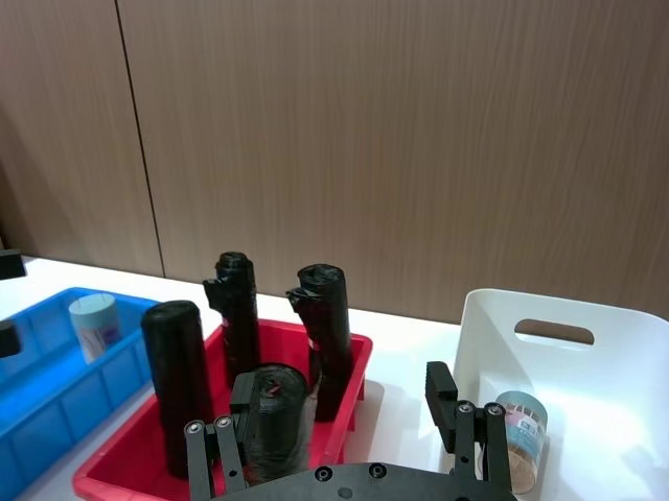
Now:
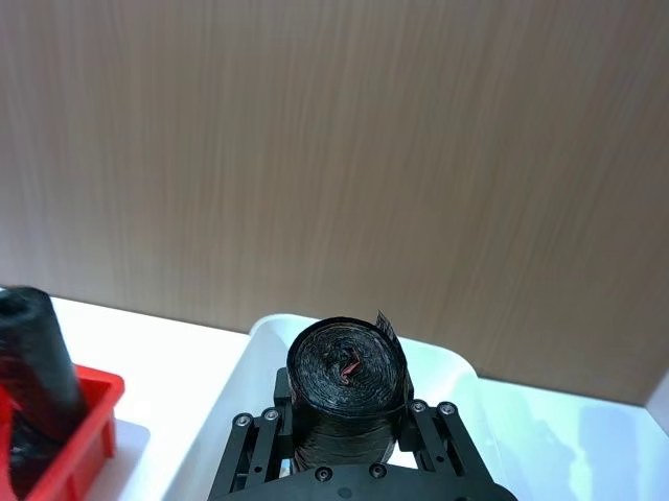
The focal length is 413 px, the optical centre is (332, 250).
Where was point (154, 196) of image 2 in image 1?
[359, 210]
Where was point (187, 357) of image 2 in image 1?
[392, 337]
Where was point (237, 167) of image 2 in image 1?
[427, 180]
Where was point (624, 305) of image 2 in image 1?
out of view
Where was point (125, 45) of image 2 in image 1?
[343, 99]
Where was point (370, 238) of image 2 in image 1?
[546, 228]
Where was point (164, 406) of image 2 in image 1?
[386, 370]
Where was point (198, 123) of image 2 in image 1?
[396, 149]
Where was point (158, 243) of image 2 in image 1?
[361, 248]
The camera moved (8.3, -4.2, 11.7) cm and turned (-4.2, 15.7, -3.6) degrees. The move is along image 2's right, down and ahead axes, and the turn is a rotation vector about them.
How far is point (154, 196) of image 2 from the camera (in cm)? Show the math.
Match in image 1: (359, 210)
Lens distortion: small
Without the rotation = (359, 210) rotated by (4.2, -15.7, 3.6) degrees = (248, 176)
Disparity in x = 248 - 154 = 94 px
Pixels from centre = 248 - 332 = -84 px
Depth = (focal length · move right - pixels from centre · move ahead) / disparity = (413 · 8.3 - (-84) · 11.7) / 94 = (3427.9 - (-982.8)) / 94 = 4410.7 / 94 = 46.9 cm
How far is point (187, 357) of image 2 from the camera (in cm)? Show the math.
Match in image 1: (392, 337)
Lens distortion: small
Without the rotation = (392, 337) rotated by (4.2, -15.7, 3.6) degrees = (274, 306)
Disparity in x = 274 - 187 = 87 px
Pixels from centre = 274 - 332 = -58 px
Depth = (focal length · move right - pixels from centre · move ahead) / disparity = (413 · 8.3 - (-58) · 11.7) / 87 = (3427.9 - (-678.6)) / 87 = 4106.5 / 87 = 47.2 cm
